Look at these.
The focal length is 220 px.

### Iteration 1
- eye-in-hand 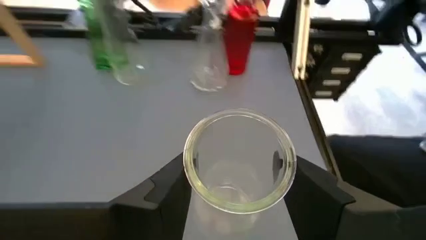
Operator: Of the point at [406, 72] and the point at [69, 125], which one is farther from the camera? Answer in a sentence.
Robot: The more distant is the point at [406, 72].
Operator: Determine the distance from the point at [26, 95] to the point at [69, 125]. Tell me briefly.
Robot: Around 10.2 cm, point to point.
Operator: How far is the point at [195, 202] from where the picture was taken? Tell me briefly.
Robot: Close to 27.5 cm.

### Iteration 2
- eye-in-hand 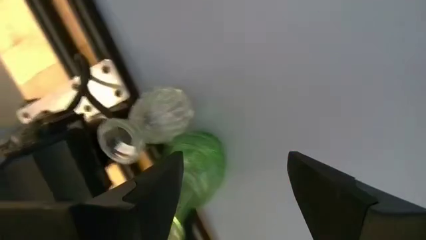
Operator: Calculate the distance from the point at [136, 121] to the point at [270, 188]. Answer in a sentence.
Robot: It comes to 18.6 cm.
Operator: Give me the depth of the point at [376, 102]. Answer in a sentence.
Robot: The camera is 21.0 cm from the point at [376, 102].
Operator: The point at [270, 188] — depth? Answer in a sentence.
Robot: It's 27.5 cm away.
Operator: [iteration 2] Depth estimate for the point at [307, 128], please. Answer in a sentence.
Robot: Its depth is about 23.7 cm.
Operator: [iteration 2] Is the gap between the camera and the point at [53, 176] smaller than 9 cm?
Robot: No

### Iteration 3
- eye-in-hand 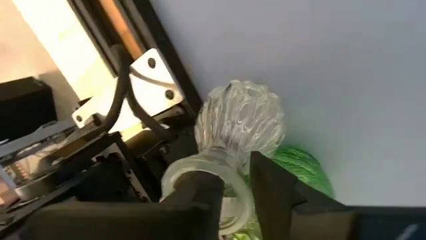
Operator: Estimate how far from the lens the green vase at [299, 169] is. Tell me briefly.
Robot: 16.6 cm or so.

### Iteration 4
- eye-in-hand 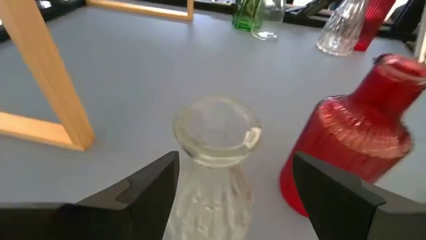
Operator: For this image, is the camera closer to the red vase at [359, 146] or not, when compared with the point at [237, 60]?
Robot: Yes
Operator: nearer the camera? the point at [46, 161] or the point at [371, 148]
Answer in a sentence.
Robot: The point at [371, 148] is nearer.
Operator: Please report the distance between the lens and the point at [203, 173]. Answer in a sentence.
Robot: The depth is 18.4 cm.

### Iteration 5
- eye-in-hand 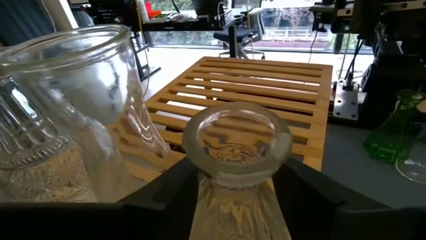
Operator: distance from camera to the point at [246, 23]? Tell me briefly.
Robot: Looks like 217.5 cm.
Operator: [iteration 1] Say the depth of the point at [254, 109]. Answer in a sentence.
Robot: The depth is 36.5 cm.
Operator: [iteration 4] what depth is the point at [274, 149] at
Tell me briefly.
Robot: Roughly 22.9 cm.
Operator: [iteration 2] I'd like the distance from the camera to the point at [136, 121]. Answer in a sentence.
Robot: I'd estimate 25.7 cm.
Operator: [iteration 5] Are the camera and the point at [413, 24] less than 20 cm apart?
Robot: No
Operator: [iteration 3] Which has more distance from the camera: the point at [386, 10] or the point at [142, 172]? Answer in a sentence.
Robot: I think the point at [142, 172].
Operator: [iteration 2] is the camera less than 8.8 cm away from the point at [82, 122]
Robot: No
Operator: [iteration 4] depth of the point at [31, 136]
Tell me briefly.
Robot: 20.6 cm.
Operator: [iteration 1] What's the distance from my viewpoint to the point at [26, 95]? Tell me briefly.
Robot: About 34.7 cm from the camera.
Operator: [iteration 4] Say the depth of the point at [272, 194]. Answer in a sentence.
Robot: The depth is 19.1 cm.
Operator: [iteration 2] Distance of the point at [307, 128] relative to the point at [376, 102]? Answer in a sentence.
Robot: My estimate is 6.8 cm.
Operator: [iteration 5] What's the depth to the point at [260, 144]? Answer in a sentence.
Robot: It's 10.1 cm away.
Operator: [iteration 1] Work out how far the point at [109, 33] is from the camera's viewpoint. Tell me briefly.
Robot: 31.3 cm.
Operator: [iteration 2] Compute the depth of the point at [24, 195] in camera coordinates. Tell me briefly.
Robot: 13.0 cm or so.
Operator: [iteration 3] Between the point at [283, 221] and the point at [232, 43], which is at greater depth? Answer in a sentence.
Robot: The point at [232, 43] is further away.
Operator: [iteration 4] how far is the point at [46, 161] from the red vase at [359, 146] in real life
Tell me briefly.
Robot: 24.8 cm
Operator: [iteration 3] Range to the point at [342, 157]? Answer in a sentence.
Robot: It's 16.4 cm away.
